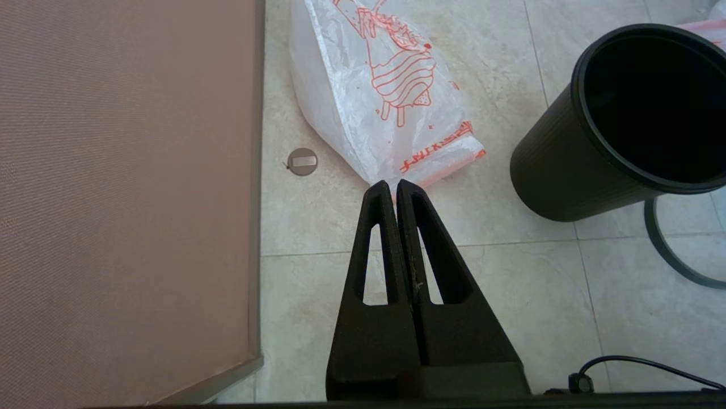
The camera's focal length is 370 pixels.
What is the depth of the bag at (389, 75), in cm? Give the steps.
Physical span ≈ 27.8 cm
Edge pixels: (308, 121), (435, 51)
Span in pixels = √((435 - 308)² + (121 - 51)²) = 145 px
Distance = focal length × physical span / span in pixels = 370 × 27.8 / 145 = 70.9 cm
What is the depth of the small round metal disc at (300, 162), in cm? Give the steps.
Physical span ≈ 5.7 cm
Edge pixels: (292, 172), (312, 151)
Span in pixels = √((312 - 292)² + (172 - 151)²) = 29 px
Distance = focal length × physical span / span in pixels = 370 × 5.7 / 29 = 72.7 cm
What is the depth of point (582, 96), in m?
0.47
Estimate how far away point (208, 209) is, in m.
0.48
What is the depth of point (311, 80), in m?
0.68
